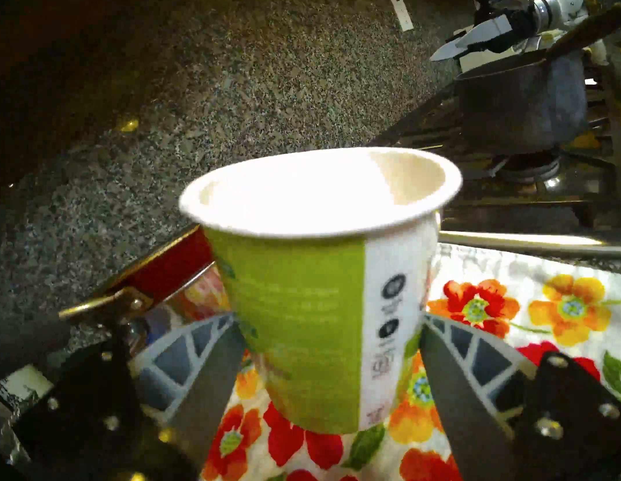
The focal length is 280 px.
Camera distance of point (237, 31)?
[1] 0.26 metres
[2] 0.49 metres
[2]
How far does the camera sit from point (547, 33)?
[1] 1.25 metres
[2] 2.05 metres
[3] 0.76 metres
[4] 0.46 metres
[3]
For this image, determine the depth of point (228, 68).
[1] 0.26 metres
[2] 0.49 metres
[2]
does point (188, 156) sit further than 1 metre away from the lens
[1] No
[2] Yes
[1]
